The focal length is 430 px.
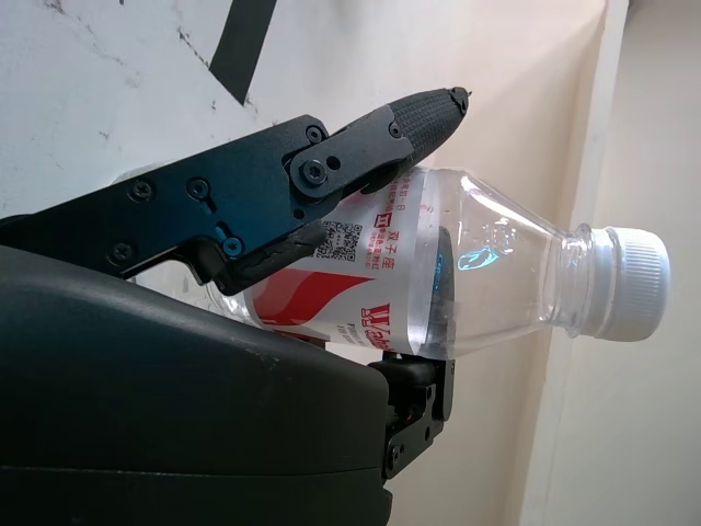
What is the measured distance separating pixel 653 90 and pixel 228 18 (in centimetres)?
74.9

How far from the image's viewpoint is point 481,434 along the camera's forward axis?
658 millimetres

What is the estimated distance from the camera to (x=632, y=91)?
0.704 meters

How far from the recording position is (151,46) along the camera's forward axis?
0.173 m

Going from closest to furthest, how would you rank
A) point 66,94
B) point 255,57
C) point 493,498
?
1. point 66,94
2. point 255,57
3. point 493,498

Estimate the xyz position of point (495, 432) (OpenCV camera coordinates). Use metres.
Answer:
(0.208, 0.257, 0.655)

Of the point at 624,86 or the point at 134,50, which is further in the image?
the point at 624,86

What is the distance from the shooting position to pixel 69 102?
14.7 cm

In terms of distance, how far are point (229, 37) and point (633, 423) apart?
2.459 ft

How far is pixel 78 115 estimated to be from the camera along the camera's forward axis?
0.151 meters

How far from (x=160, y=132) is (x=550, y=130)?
683 millimetres

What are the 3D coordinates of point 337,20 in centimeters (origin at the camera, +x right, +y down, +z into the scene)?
(-1.6, -17.5, 30.7)

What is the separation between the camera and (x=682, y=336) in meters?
0.657

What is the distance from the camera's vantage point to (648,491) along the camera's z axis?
0.644 meters

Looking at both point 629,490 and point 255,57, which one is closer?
point 255,57

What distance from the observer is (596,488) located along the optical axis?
65.5 cm

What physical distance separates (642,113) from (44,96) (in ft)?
2.683
